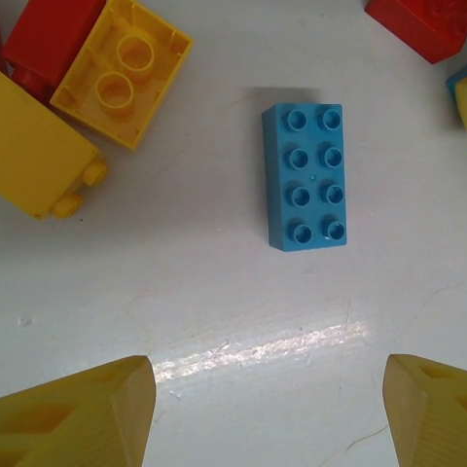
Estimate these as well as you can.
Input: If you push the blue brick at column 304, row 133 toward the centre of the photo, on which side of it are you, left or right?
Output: right
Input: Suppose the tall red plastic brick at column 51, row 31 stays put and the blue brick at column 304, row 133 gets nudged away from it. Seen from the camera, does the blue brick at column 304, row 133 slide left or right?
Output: right
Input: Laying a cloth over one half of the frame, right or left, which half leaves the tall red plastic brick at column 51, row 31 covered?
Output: left
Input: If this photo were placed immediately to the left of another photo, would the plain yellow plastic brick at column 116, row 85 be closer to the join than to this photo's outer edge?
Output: no
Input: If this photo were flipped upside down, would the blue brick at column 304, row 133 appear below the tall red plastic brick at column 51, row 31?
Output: no
